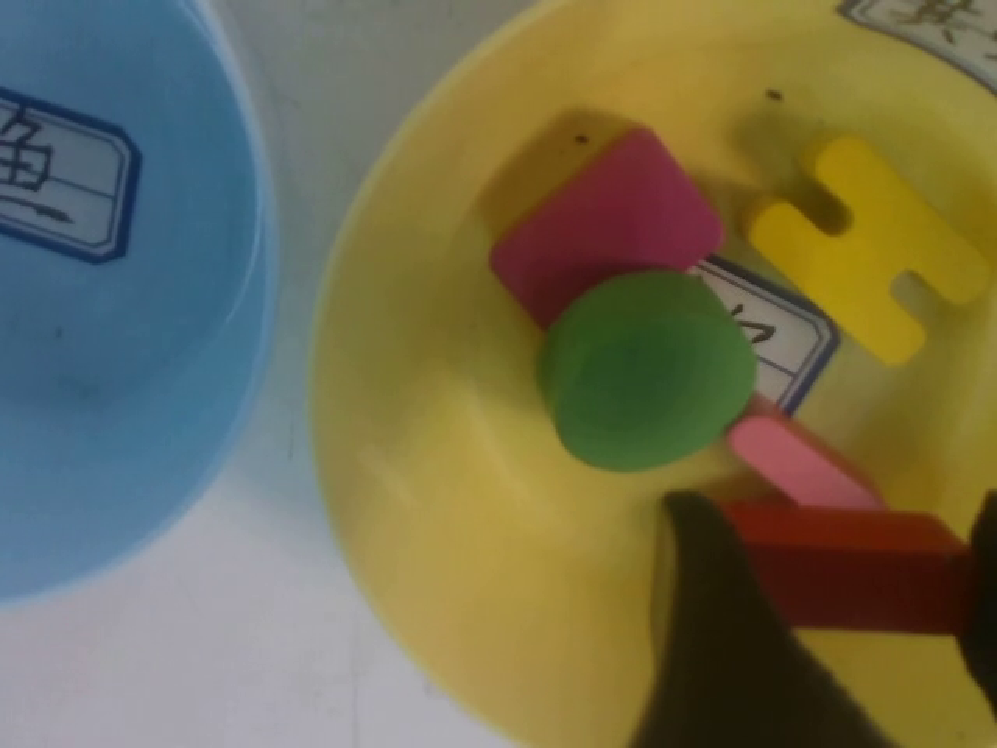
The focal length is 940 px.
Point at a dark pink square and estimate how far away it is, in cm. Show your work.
Location: (600, 225)
Endpoints: (524, 308), (688, 176)
Size in the image = √((688 - 524)² + (308 - 176)²) = 211 px
Physical size ≈ 3.3 cm
Depth = focal length × physical size / size in the image = 940 × 3.3 / 211 = 14.7 cm
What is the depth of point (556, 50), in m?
0.126
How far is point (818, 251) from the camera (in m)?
0.147
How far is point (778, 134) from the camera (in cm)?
15.2
